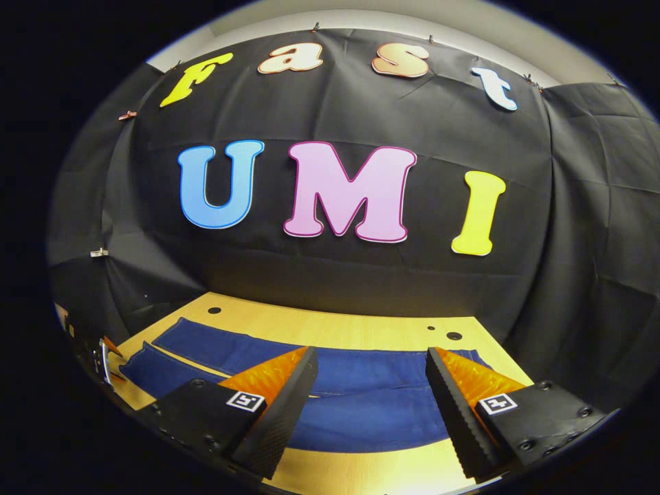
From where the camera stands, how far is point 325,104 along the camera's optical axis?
528 millimetres

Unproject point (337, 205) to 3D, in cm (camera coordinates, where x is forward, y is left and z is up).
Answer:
(60.0, -1.8, 13.1)

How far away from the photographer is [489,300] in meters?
0.65

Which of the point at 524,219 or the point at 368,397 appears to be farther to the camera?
the point at 524,219

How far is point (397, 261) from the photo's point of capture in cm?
63.8

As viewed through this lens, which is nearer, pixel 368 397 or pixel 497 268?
pixel 368 397

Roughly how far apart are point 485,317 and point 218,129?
1.27 m

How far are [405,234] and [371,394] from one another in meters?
0.49

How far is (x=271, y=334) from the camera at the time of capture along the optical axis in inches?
23.36

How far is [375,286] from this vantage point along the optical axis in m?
0.67

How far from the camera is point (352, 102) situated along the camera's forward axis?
0.52 metres

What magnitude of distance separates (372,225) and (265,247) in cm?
33.1

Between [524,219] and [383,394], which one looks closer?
[383,394]

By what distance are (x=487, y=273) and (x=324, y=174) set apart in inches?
26.00

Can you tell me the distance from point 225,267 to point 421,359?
700 millimetres

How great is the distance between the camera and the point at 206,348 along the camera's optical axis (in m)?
0.46

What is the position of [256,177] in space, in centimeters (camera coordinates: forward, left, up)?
(59.9, 22.5, 23.2)

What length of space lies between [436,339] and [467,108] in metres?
0.88

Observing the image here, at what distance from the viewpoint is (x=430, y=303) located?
26.71 inches

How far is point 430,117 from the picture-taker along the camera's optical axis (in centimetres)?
50.7

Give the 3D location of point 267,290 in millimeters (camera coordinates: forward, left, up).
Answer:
(723, 218, -164)
